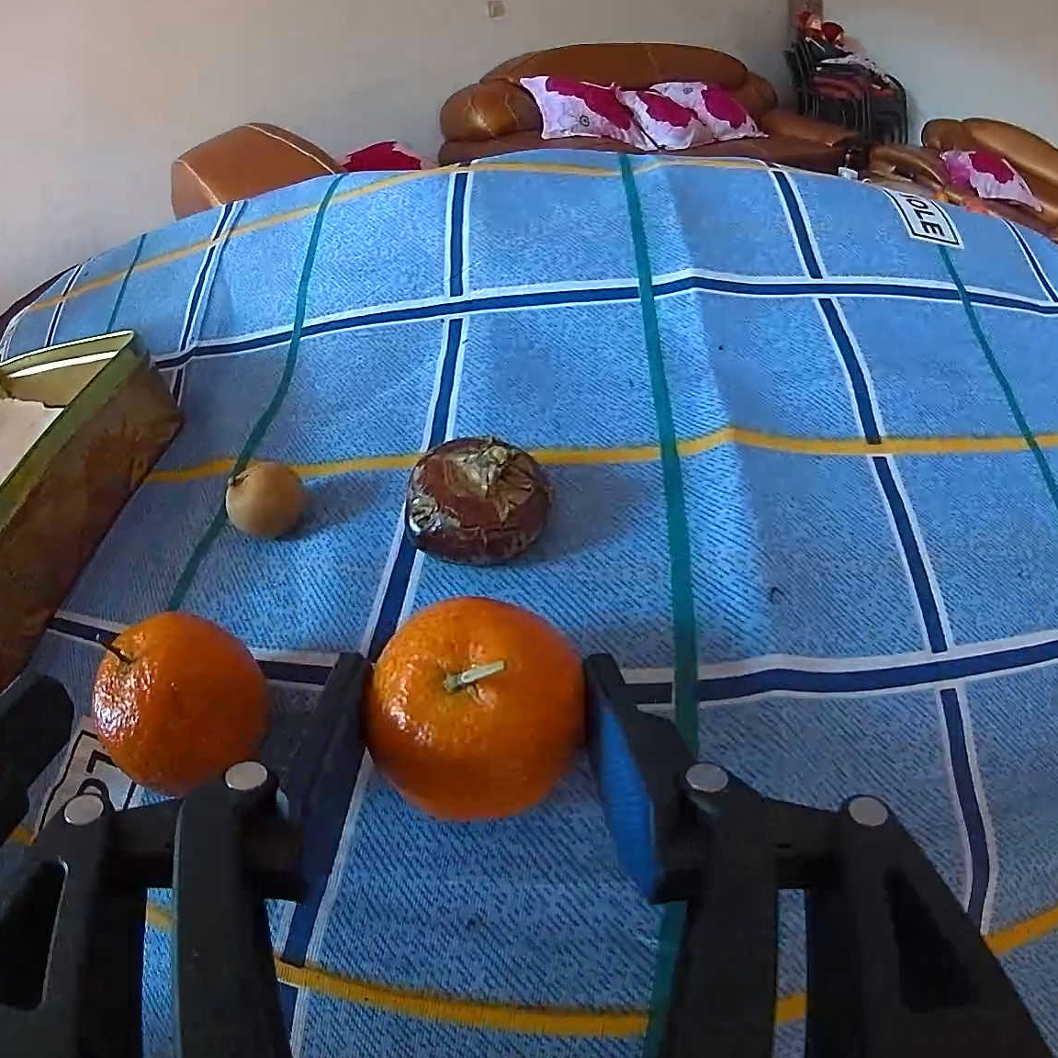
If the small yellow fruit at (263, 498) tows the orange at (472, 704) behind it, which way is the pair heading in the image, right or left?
left

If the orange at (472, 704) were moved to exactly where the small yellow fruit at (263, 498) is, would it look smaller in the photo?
yes

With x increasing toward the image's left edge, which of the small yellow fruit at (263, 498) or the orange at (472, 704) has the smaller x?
the orange

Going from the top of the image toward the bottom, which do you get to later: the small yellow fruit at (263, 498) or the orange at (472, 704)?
the orange

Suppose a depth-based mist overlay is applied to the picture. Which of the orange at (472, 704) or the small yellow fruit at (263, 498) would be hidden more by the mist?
the small yellow fruit

